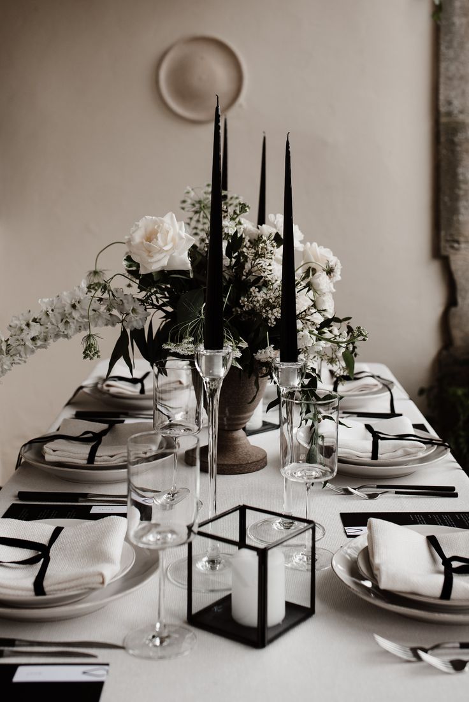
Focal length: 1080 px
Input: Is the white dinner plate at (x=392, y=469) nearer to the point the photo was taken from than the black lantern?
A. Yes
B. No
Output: B.
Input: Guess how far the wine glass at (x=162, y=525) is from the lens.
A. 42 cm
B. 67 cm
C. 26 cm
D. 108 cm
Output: D.
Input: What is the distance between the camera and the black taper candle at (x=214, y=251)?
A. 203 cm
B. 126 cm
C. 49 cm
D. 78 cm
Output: B.
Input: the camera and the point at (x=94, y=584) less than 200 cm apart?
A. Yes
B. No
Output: A.
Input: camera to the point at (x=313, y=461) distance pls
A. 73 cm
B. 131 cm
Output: B.
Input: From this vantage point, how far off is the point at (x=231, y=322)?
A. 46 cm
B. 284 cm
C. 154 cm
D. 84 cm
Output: C.
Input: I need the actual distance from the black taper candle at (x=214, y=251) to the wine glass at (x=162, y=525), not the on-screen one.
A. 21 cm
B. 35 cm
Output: B.
